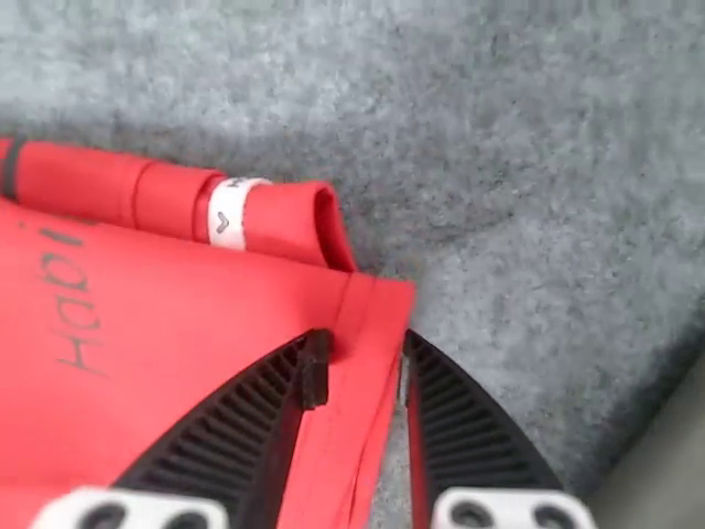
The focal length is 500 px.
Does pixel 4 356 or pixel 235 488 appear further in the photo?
pixel 4 356

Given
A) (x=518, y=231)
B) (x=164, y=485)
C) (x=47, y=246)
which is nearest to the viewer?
(x=164, y=485)

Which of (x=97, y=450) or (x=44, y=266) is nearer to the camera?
(x=44, y=266)

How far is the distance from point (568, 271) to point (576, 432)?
0.064m

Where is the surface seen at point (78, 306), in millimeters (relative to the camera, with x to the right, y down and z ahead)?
(-78, 11, 137)

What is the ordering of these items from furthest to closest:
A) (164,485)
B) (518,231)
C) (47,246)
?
(518,231)
(47,246)
(164,485)

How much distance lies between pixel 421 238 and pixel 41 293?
0.108 m

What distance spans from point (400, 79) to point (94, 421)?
136 mm

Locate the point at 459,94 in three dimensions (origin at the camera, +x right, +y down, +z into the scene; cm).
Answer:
(2.7, -4.8, 13.8)

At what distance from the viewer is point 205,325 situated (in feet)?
0.452

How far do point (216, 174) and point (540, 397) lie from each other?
0.130 m

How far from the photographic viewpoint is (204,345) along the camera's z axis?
14.0 centimetres

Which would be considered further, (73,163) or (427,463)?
(73,163)

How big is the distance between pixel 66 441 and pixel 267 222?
0.097 meters

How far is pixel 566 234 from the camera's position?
0.500 feet

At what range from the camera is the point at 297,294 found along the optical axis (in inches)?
5.23

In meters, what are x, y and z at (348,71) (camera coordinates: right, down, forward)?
(-0.004, -0.053, 0.137)

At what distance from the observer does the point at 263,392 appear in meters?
0.108

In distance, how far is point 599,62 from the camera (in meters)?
0.135

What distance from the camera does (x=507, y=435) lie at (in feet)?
0.304

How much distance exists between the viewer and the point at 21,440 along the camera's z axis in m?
0.157

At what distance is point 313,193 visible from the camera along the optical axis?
12.9 cm

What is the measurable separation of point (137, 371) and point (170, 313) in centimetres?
2.3
